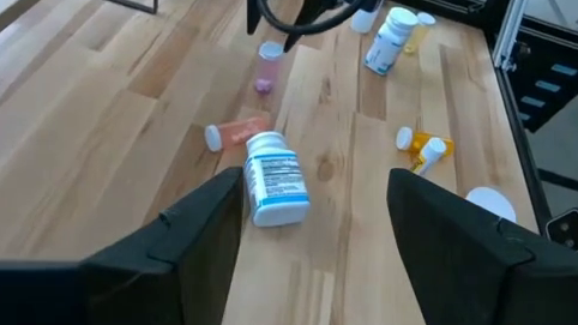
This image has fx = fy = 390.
- With a dark bar growing down from the image's top, would the white-capped medicine bottle @ x=278, y=193 stay uncovered longer than the labelled bottle @ x=226, y=134?
= yes
- Which direction would be a mistaken instruction for sliding from the labelled bottle @ x=226, y=134 over to the white cap @ x=403, y=140 in this image, left or right?
= left
- Does a band rising from the image's bottom edge touch the labelled bottle @ x=226, y=134 before it touches the white-capped medicine bottle @ x=278, y=193?
= no
- If the labelled bottle @ x=226, y=134 started tipping sideways toward the white cap @ x=403, y=140, which side of the labelled bottle @ x=226, y=134, left or right as the camera sees it, would need a brace?
= right
